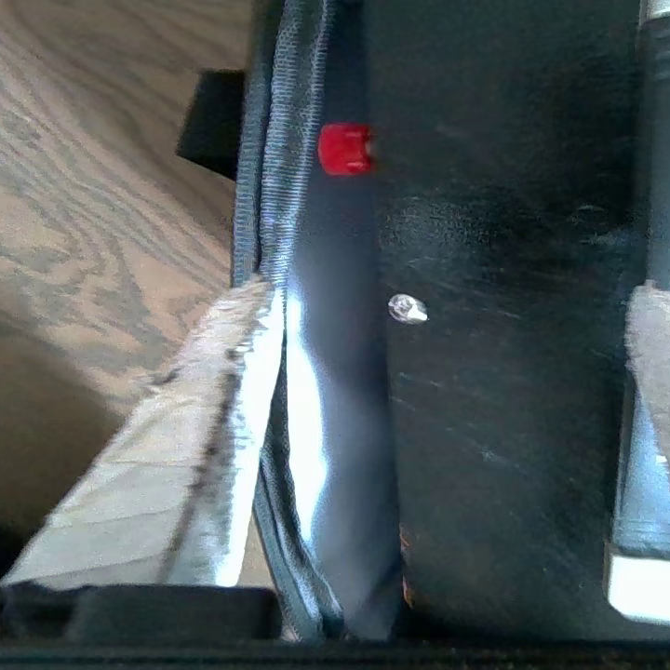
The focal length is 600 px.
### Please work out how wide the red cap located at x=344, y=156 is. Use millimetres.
13 mm

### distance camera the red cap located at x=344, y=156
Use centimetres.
15.0 cm

